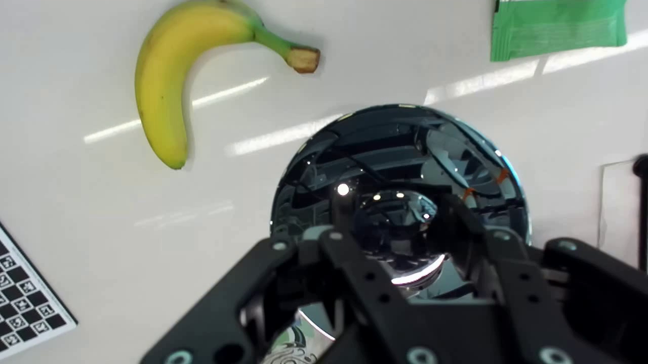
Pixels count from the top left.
What's the camera's distance to the counter at (117, 242)? A rough figure will do.
Answer:
45 cm
Any idea how far the knob at (394, 218) is from the counter at (117, 242)? A rough figure will do.
Answer:
40 cm
how far away is the lid at (385, 141) from the banana at (164, 66)
A rough figure will do.
Answer:
23 cm
